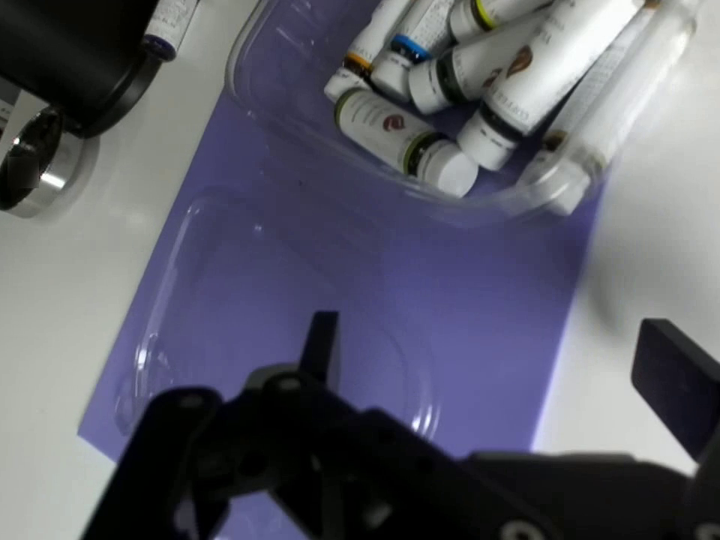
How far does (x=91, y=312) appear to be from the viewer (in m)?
0.38

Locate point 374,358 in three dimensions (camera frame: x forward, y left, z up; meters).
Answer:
(0.232, -0.006, -0.038)

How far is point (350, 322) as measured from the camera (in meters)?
0.25

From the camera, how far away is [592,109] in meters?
0.19

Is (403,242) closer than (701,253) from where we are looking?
No

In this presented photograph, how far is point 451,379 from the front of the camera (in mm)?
209

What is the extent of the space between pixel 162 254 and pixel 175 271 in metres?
0.02

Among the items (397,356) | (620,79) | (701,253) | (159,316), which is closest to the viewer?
(701,253)

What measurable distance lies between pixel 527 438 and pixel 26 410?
1.153 ft

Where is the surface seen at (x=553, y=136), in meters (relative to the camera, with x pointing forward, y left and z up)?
(0.197, -0.071, 0.049)

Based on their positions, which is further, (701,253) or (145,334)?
(145,334)

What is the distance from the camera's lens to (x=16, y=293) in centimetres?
45.7

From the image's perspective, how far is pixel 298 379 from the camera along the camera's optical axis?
117 mm

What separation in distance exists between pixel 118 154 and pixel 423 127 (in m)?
0.29

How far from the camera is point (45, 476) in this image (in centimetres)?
34.7

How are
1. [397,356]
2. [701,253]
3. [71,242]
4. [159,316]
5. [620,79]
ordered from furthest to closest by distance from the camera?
[71,242] → [159,316] → [397,356] → [620,79] → [701,253]

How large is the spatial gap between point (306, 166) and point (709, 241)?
196 millimetres

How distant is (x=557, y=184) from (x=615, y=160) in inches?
1.04

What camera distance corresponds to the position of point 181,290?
1.083ft

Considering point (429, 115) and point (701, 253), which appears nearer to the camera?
point (701, 253)

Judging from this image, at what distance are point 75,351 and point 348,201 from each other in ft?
0.75

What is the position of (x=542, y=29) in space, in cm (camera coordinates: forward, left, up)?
(19.5, -6.6, 8.6)

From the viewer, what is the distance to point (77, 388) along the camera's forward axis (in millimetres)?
359
